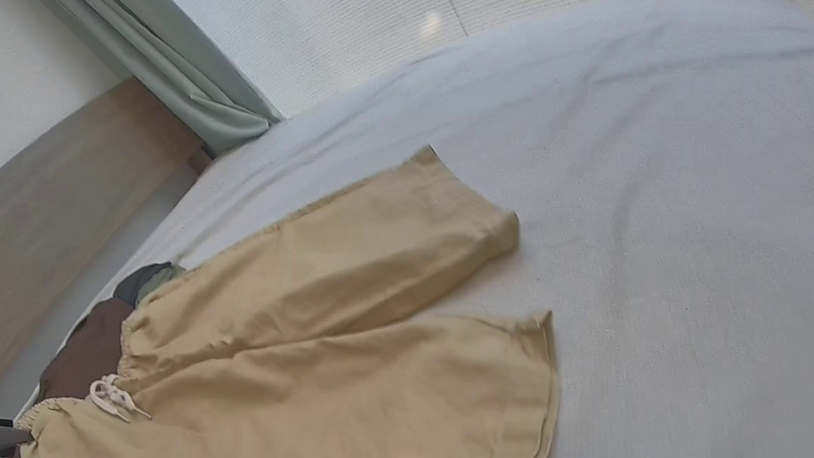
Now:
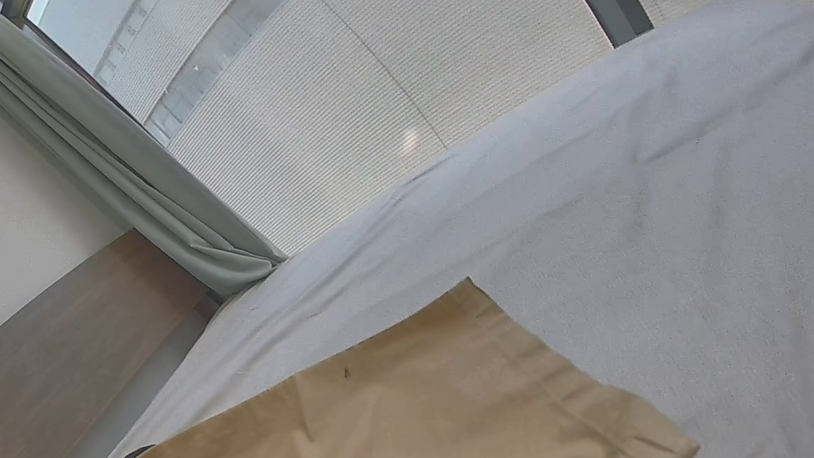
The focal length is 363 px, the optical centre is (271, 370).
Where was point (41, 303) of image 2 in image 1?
[40, 146]
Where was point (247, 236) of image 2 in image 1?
[246, 93]
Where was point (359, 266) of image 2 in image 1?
[349, 128]
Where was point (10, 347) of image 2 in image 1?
[11, 187]
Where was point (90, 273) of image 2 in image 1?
[88, 119]
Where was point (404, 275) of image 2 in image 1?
[384, 137]
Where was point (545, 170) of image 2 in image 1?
[519, 75]
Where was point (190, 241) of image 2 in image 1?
[190, 92]
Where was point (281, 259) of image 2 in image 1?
[278, 120]
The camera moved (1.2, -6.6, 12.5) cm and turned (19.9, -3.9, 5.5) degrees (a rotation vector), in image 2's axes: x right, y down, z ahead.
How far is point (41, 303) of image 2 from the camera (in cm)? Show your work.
Match in image 1: (40, 146)
Lens distortion: too large to triangulate
Depth ≈ 98.5 cm
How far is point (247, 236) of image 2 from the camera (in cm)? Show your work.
Match in image 1: (246, 93)
Lens distortion: too large to triangulate
Depth ≈ 120.3 cm
